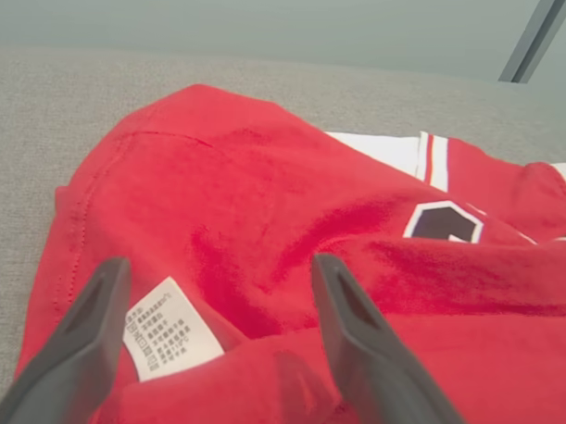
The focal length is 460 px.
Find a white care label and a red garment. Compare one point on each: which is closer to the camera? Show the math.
White care label: pixel (169, 339), depth ≈ 13.7 cm
Red garment: pixel (218, 191), depth ≈ 18.3 cm
Comparison: 13.7 < 18.3
Closer to the camera: white care label
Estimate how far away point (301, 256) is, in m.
0.169
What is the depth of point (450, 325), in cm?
13.9
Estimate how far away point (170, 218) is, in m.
0.171
